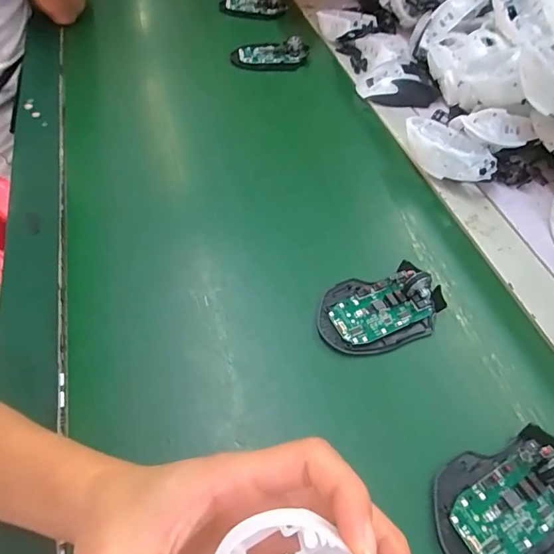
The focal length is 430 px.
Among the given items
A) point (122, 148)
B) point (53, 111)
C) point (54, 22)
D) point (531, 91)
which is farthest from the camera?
point (122, 148)

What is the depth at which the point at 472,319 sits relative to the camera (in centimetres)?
38.7

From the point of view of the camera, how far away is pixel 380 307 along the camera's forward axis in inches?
14.87

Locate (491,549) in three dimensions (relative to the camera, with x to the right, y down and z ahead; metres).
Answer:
(0.136, 0.172, 0.271)

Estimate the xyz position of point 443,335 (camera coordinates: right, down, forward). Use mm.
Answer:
(145, 51, 373)

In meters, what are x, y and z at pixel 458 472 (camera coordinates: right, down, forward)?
(0.128, 0.138, 0.302)

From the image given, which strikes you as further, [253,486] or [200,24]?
[200,24]

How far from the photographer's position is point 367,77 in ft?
1.986

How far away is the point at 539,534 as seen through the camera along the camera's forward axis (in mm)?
278

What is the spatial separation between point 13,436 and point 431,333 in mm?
314

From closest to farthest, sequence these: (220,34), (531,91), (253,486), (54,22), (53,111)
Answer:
1. (253,486)
2. (531,91)
3. (53,111)
4. (54,22)
5. (220,34)

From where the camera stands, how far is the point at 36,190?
461mm

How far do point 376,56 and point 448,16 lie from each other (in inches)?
4.18

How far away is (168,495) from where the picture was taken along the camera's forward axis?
17.8 centimetres

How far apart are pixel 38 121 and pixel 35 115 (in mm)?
13

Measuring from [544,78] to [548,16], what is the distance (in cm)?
16.8

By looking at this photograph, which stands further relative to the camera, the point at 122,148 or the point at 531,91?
the point at 122,148

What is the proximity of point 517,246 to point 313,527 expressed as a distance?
1.257 ft

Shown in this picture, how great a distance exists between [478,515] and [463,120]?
406 millimetres

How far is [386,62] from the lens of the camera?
1.975ft

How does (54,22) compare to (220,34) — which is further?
(220,34)

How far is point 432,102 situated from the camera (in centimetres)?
60.0

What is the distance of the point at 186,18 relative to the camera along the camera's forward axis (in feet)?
2.721
